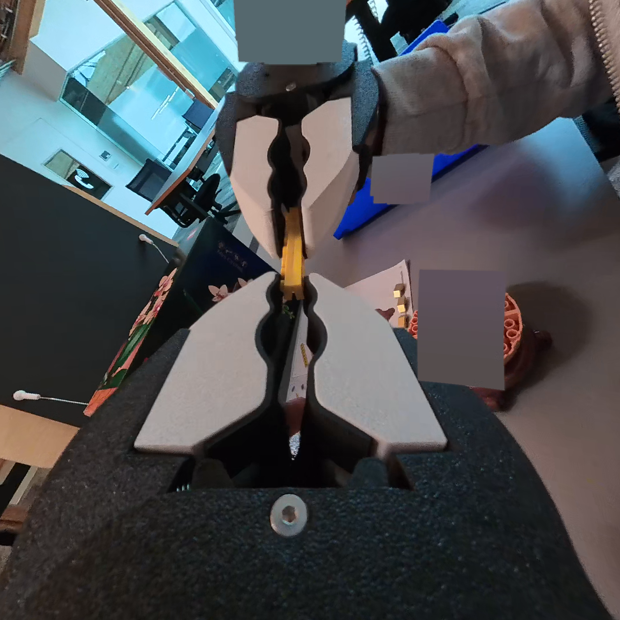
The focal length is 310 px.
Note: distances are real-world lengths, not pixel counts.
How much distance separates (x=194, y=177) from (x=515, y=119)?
251.9cm

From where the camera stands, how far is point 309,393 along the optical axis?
76 mm

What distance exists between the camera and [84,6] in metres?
3.876

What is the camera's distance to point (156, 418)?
2.69 inches

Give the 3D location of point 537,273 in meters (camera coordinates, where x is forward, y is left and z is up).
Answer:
(0.286, -0.195, 0.034)

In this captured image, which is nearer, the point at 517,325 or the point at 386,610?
the point at 386,610

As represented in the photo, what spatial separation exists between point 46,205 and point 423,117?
0.483m

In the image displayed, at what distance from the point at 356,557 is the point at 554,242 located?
1.094 feet

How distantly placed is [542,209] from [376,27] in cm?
172.6

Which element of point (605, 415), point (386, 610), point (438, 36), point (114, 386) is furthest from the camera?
point (114, 386)

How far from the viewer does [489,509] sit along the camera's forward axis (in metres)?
0.057

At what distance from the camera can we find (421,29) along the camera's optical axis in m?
1.749

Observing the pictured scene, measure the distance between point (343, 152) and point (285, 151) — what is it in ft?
0.129

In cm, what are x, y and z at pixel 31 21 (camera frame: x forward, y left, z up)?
(336.2, 334.5, 345.9)

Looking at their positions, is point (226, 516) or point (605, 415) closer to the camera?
point (226, 516)

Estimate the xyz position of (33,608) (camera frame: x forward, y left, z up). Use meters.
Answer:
(0.040, 0.037, -0.039)

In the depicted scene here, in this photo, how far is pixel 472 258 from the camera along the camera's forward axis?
0.336 metres

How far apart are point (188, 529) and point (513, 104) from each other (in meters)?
0.352

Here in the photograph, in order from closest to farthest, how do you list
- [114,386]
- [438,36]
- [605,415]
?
1. [605,415]
2. [438,36]
3. [114,386]

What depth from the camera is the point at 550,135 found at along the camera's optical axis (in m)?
0.353

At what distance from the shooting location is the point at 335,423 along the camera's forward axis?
0.229 feet

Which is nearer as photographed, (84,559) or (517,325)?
(84,559)

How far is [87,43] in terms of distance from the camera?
392.3cm
